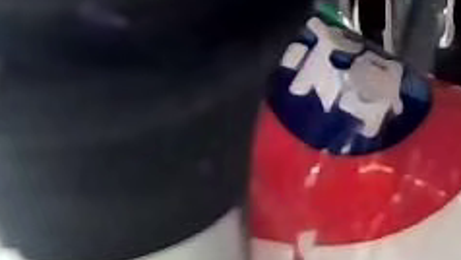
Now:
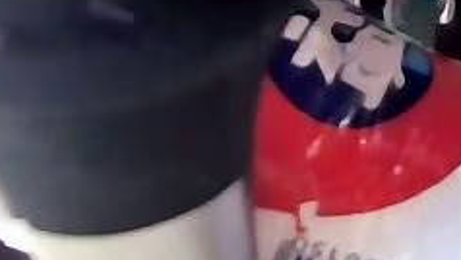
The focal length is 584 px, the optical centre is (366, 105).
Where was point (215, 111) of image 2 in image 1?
on the gripper
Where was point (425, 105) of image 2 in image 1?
moved
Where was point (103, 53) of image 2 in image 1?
on the gripper
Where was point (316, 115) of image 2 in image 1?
moved
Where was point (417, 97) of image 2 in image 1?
moved
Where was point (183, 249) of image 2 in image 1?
on the gripper
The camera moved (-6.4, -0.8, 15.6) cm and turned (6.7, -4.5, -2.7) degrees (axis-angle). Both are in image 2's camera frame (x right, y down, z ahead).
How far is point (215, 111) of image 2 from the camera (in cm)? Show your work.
Match in image 1: it moves with the camera, so can't triangulate
Estimated depth ~ 6.1 cm
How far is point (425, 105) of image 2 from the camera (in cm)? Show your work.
Match in image 1: it moved, so can't triangulate
Estimated depth ~ 9.9 cm
